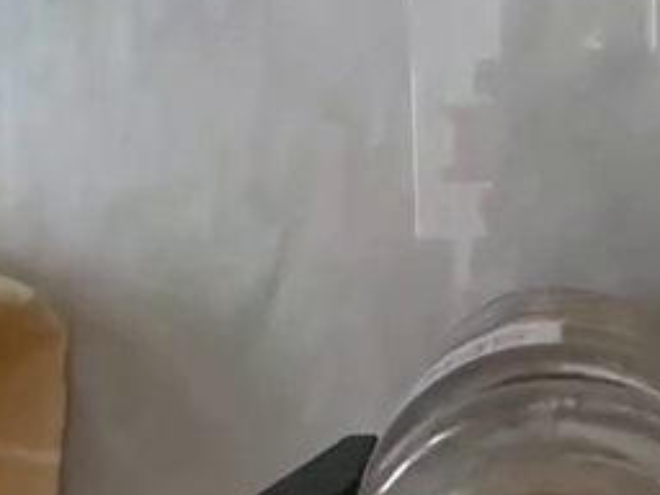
[request] camera to point (161, 99) distance pls
Roughly is fine. Tell me briefly.
[reply] The depth at point (161, 99) is 12 cm.
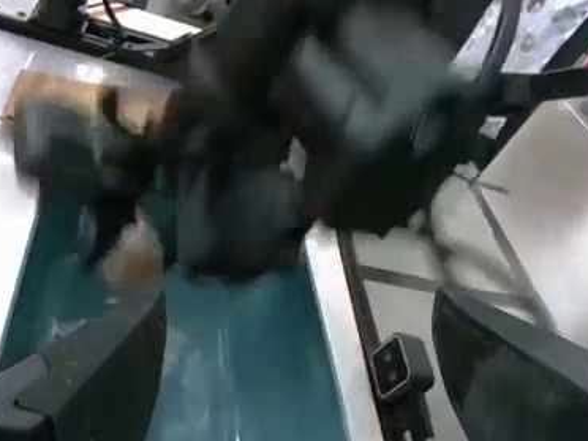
[request] camera to point (94, 182) distance pls
Roughly is fine. Tell me briefly.
[reply] The depth at point (94, 182) is 23 cm.
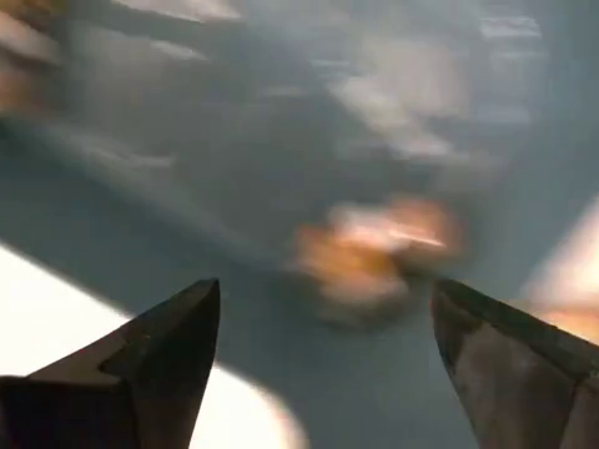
[request] camera to point (43, 29) distance pls
Roughly is fine. Tell me briefly.
[reply] The depth at point (43, 29) is 18 cm.
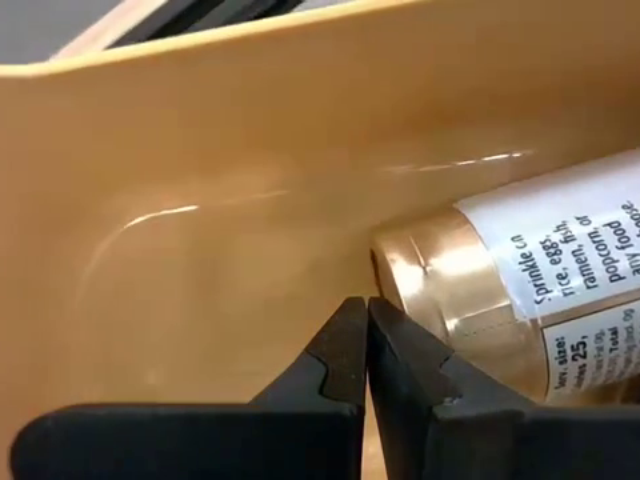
[request] camera to point (288, 460) distance pls
Roughly is fine. Tell me briefly.
[reply] The depth at point (288, 460) is 4 cm.
